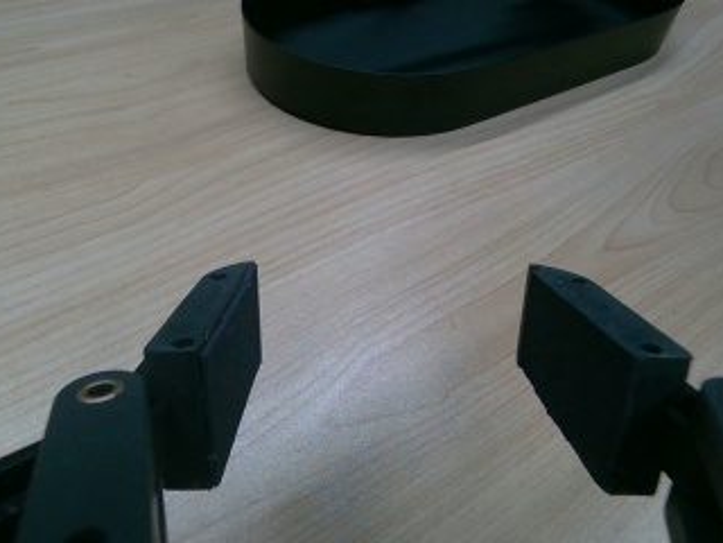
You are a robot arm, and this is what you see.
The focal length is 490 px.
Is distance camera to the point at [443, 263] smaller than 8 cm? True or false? false
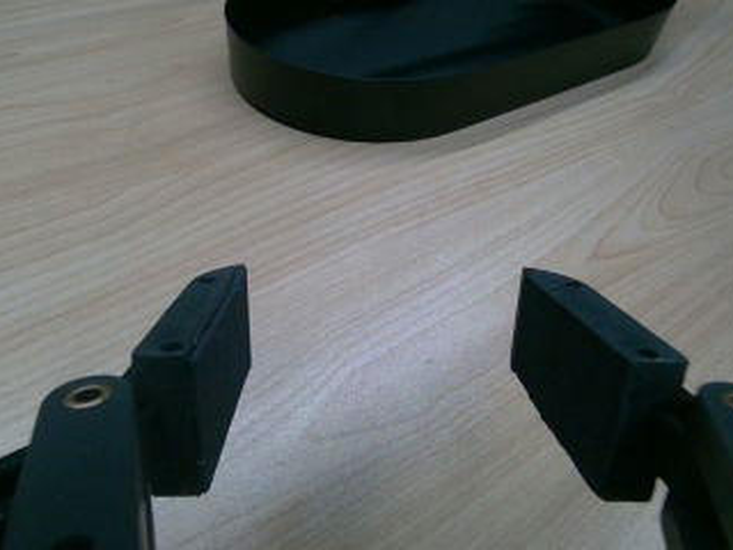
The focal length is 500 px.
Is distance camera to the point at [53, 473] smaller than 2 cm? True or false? false
